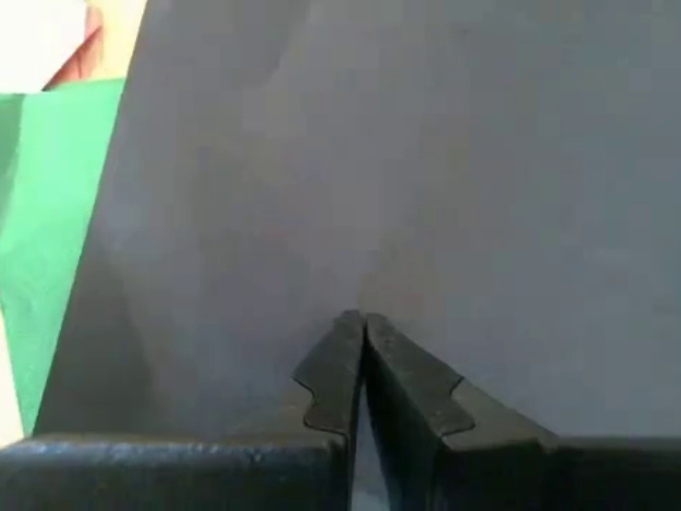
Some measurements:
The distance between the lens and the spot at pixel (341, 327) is 9.8 centimetres.
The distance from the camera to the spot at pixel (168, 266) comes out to 10.1 centimetres.
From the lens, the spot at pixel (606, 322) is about 12.1 centimetres away.
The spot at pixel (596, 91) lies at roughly 12.3 centimetres from the camera.
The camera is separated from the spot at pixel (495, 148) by 11.9 centimetres.
